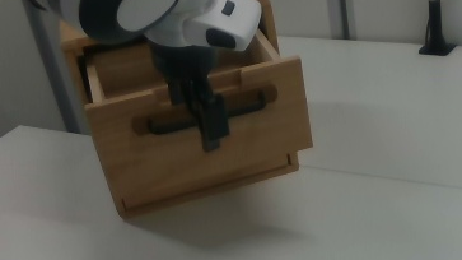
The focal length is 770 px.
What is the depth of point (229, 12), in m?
0.818
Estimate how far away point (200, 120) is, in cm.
91.9
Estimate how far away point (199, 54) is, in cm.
85.4
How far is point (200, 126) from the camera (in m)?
0.922
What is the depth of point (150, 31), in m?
0.820
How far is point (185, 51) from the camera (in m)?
0.842
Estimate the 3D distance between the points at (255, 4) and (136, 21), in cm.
16.1
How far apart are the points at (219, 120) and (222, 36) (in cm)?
11.7
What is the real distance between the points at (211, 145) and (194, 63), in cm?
12.3
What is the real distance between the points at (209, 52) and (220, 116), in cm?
7.5
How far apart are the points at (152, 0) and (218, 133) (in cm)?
22.3
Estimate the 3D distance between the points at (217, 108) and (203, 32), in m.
0.102
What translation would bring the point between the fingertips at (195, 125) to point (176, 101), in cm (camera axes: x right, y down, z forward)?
-2.7, -3.3, 1.4
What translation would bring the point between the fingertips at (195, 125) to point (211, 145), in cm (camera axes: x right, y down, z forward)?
2.8, 3.0, -4.3
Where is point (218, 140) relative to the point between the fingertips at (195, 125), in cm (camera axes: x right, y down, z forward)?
3.5, 2.3, -4.3
